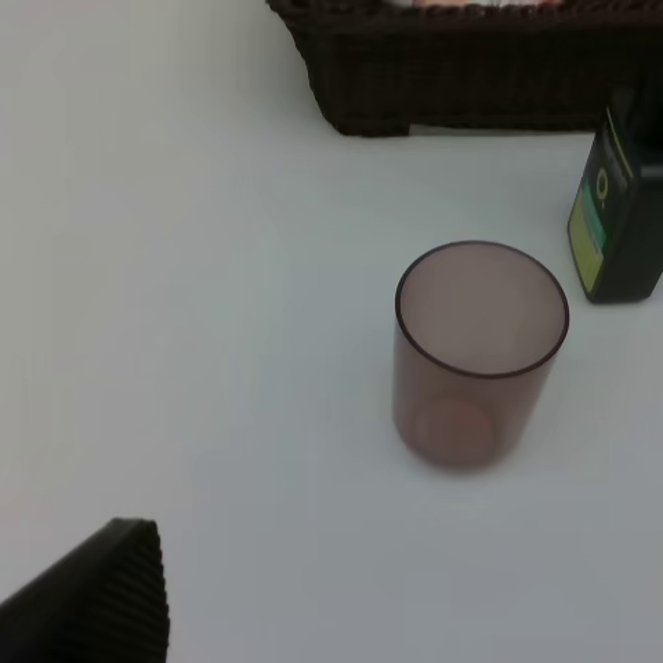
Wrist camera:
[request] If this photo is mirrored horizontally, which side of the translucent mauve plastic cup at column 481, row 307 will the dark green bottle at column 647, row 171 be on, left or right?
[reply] Left.
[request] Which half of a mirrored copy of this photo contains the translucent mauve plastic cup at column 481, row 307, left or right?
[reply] Left.
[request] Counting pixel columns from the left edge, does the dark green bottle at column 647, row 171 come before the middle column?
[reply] No.
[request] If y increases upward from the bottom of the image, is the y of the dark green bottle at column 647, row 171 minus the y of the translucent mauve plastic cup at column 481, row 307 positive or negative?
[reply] Positive.
